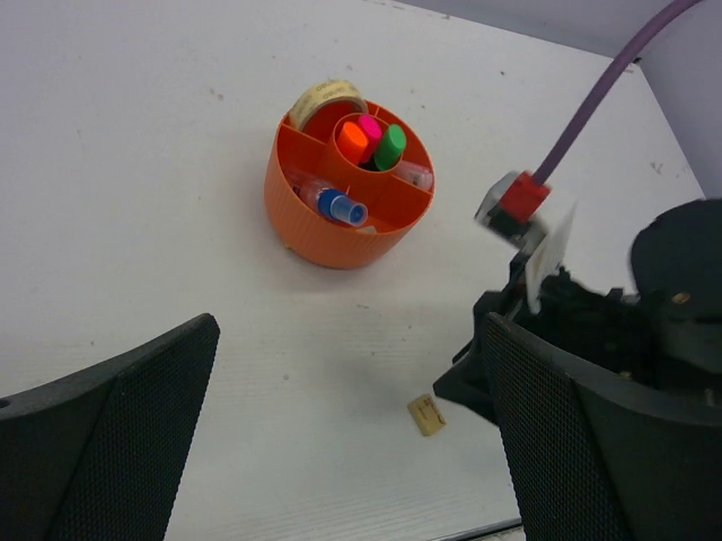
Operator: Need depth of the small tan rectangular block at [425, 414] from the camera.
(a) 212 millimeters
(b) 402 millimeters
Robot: (b) 402 millimeters
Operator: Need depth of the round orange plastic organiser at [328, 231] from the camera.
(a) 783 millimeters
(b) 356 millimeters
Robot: (b) 356 millimeters
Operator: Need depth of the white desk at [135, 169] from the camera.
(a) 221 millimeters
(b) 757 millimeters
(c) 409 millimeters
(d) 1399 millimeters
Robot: (c) 409 millimeters
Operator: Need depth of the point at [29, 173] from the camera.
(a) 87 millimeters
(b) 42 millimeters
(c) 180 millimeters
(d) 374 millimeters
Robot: (d) 374 millimeters
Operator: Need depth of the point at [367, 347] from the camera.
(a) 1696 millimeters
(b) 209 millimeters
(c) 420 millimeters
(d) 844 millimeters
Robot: (c) 420 millimeters
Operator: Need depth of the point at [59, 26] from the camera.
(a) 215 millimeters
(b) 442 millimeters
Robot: (b) 442 millimeters
